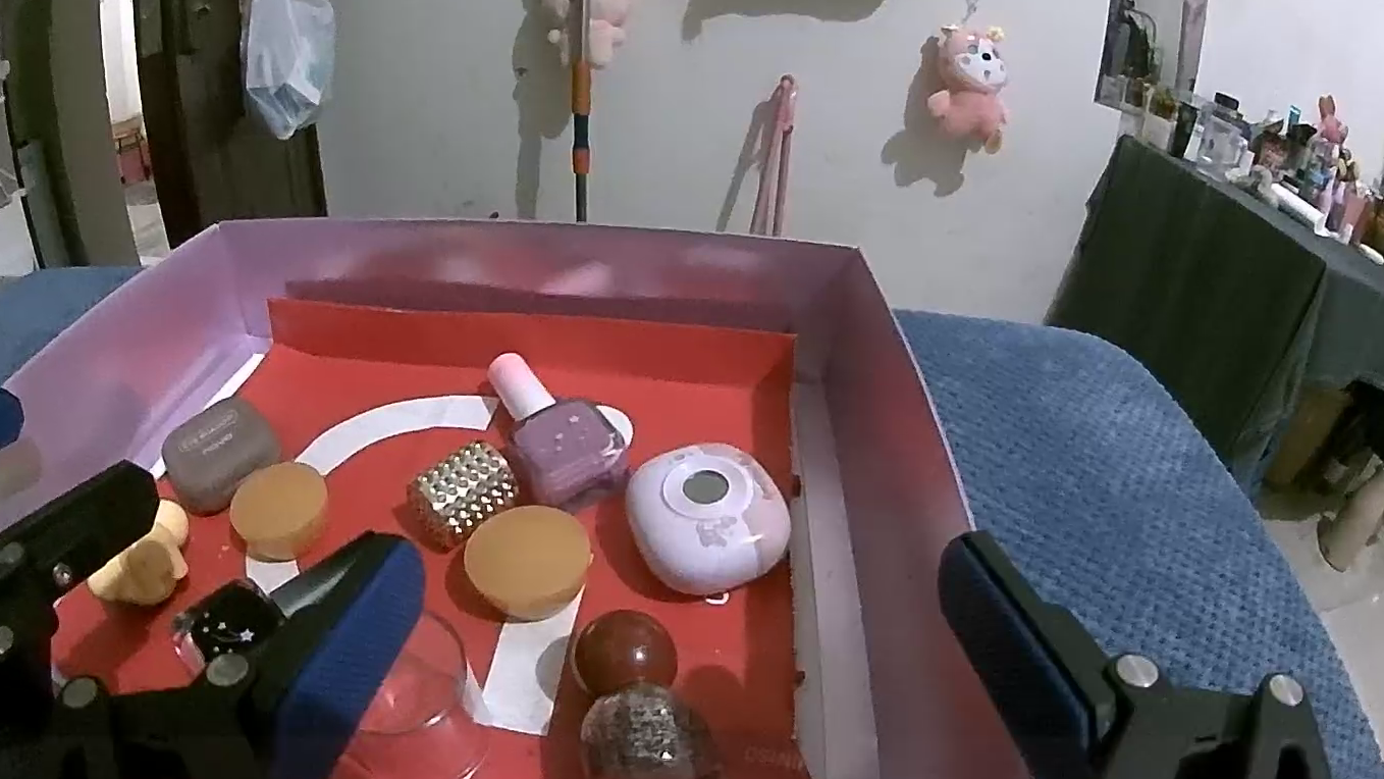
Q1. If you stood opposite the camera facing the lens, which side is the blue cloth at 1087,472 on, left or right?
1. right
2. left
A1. 2.

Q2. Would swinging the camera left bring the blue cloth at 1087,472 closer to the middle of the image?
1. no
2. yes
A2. 1.

